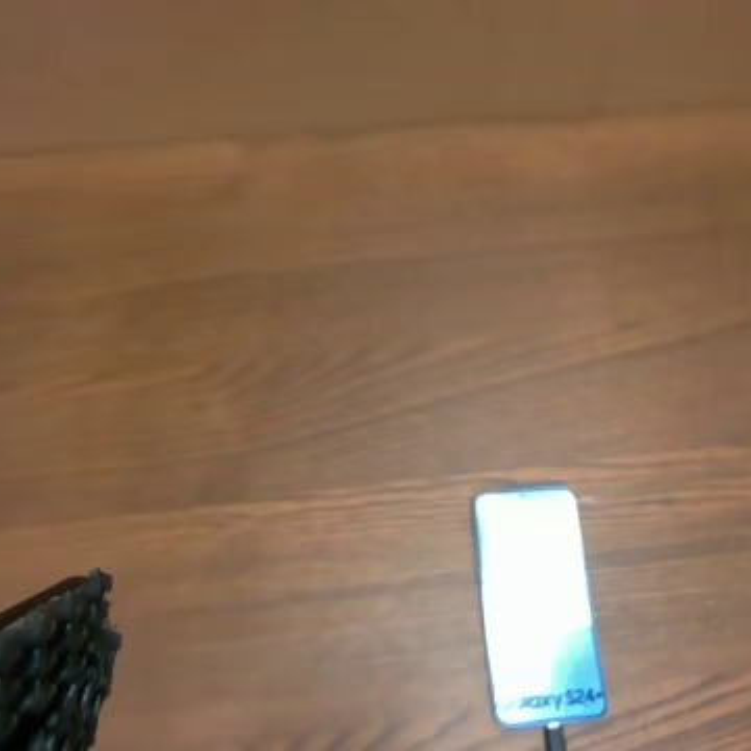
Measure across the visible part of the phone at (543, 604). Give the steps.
Physical size ≈ 7.8 cm
Opposite edges: (482, 614), (589, 598)
Size in pixels = √((589 - 482)² + (614 - 598)²) = 108 px
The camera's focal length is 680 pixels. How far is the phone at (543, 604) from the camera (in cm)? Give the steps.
Distance from the camera = focal length · physical size / size in pixels = 680 · 7.8 / 108 = 49.1 cm
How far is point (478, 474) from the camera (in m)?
0.525
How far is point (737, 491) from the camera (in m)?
0.529
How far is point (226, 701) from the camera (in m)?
0.446
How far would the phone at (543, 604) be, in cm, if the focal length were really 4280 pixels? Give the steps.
Distance from the camera = focal length · physical size / size in pixels = 4280 · 7.8 / 108 = 309.1 cm
